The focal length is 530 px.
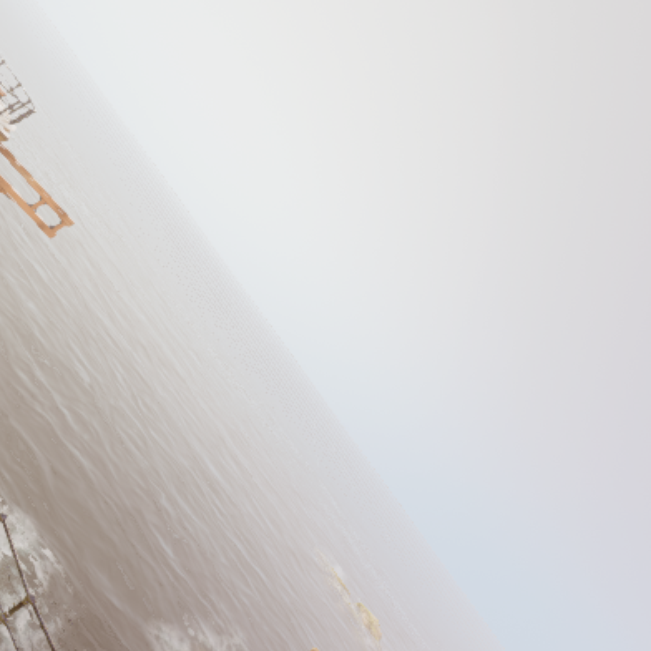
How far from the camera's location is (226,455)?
5963cm

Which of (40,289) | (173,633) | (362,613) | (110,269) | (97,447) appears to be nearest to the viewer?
(173,633)

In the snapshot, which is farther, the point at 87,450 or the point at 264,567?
the point at 264,567

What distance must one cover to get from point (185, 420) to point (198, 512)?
14.9 meters

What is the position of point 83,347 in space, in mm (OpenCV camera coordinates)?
(-18329, 1826, 42154)

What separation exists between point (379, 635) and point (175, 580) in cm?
4181

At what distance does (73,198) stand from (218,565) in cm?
6213

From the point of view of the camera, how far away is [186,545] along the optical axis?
34644 millimetres

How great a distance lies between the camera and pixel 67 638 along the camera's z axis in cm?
2002

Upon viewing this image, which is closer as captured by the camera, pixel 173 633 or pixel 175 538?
pixel 173 633

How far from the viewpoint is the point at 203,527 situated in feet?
129

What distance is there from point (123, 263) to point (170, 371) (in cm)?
2661

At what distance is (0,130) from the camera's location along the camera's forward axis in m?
17.8

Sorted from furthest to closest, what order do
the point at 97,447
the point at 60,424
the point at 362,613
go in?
the point at 362,613 → the point at 97,447 → the point at 60,424

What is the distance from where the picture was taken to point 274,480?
74808 mm

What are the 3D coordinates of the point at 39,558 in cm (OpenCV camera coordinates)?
(-1111, 918, 2144)

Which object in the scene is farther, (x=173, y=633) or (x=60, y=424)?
(x=60, y=424)

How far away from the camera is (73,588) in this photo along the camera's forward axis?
22.1 metres

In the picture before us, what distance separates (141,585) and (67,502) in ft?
18.2

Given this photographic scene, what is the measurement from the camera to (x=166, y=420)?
159ft

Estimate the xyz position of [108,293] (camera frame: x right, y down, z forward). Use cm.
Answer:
(-2372, -343, 6085)

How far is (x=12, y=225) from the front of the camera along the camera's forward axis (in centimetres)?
4661

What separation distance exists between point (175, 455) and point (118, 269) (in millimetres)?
38624
